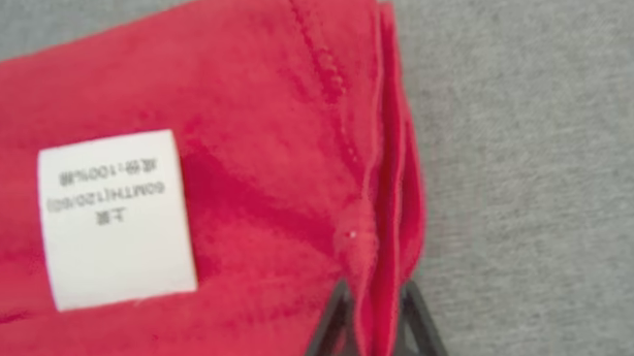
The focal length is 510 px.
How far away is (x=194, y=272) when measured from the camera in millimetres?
103

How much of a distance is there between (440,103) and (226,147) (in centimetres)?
5.2

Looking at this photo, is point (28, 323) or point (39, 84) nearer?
point (28, 323)

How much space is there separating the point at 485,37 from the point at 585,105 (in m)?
0.032

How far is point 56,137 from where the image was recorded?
125 millimetres

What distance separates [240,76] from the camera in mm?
126

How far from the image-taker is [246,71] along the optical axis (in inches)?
4.96

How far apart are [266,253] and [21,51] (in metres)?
0.103

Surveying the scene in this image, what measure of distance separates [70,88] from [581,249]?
12.4 centimetres

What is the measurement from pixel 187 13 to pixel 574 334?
12.0 cm

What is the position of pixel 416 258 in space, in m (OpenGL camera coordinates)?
(0.020, -0.016, -0.099)

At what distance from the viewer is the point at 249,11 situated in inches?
5.26

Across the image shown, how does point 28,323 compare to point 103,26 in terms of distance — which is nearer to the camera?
point 28,323

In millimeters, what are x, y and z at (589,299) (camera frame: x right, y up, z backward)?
(53, -24, -94)

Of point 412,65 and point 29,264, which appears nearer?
point 29,264

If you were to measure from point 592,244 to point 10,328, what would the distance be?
12.0 centimetres

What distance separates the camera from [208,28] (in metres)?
0.135

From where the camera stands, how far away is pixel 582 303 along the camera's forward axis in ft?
0.307

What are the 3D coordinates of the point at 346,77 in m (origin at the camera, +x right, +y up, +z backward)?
(0.007, 0.022, -0.120)

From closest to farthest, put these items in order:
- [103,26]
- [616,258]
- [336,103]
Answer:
1. [616,258]
2. [336,103]
3. [103,26]

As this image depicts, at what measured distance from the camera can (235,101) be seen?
0.123 metres

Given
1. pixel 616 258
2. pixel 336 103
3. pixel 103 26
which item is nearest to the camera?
pixel 616 258

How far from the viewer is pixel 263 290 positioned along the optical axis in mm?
101
